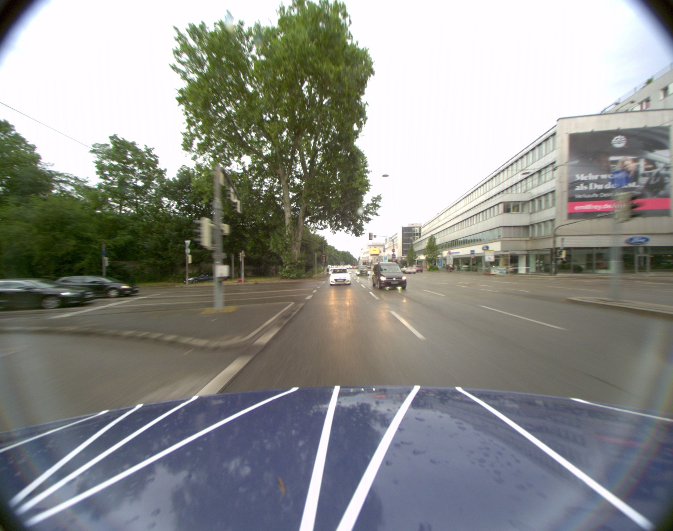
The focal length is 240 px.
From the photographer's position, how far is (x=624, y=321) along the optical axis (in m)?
6.28

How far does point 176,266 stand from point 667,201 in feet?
189

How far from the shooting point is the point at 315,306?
988cm

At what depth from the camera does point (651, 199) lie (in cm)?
2672

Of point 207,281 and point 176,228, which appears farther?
point 176,228

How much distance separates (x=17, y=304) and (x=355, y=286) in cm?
1763

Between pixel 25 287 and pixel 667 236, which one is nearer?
pixel 25 287

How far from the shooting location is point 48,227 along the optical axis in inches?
875

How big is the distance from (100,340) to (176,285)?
20.9 m

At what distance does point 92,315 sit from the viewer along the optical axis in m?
9.98

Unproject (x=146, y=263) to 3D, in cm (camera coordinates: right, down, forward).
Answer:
(-2238, -50, 2765)

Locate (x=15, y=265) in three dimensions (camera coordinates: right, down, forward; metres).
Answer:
(-29.92, -0.29, 21.96)

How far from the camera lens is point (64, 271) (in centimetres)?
2292

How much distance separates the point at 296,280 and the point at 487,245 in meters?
31.5

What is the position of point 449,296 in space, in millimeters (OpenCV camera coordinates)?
(5682, 1427, 12022)

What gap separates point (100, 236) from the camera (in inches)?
993

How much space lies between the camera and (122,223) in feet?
91.9

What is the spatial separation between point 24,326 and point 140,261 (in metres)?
28.2

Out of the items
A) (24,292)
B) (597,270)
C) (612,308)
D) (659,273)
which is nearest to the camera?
(612,308)

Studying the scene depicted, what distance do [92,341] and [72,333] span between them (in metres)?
1.24

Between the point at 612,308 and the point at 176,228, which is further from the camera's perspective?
the point at 176,228

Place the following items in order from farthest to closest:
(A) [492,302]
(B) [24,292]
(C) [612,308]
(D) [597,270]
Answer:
(D) [597,270] > (B) [24,292] > (A) [492,302] > (C) [612,308]

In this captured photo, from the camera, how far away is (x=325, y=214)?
2683 cm
